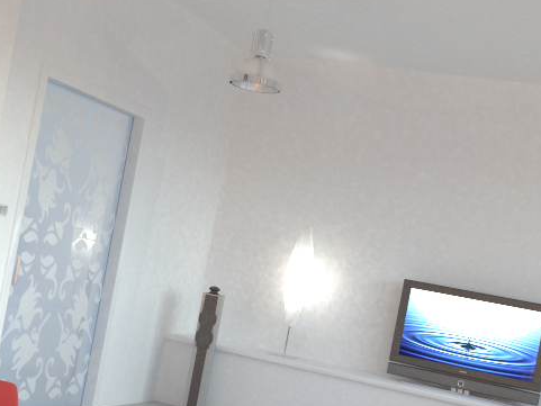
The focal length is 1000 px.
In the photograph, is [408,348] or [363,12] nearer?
[363,12]

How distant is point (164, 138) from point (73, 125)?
1299 mm

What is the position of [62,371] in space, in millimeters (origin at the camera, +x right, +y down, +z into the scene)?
(-1673, 1354, 7941)

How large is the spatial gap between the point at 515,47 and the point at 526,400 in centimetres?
298

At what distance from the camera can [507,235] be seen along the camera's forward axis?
8.98 m

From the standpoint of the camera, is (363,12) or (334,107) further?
(334,107)

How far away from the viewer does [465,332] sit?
345 inches

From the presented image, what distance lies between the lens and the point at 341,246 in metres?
9.51

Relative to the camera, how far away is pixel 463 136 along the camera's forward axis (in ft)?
30.3

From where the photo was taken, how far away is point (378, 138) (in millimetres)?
9520

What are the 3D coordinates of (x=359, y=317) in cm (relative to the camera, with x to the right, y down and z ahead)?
(84, 108, 936)

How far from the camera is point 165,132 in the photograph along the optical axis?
879 centimetres

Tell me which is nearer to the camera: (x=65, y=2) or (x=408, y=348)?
(x=65, y=2)

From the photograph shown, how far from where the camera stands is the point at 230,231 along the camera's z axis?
9.93 meters

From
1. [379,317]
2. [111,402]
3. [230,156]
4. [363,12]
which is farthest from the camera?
[230,156]

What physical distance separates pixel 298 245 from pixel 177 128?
1.54 m

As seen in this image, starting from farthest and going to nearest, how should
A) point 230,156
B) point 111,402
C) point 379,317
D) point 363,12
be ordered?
point 230,156 → point 379,317 → point 111,402 → point 363,12

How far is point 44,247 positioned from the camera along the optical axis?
7.47 m

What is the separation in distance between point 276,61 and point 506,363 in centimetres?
370

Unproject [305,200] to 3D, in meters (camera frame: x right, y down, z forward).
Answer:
(0.34, -0.02, 9.70)

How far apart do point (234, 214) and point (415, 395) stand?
2.66m

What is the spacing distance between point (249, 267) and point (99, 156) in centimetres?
236

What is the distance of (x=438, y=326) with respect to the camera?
29.0ft
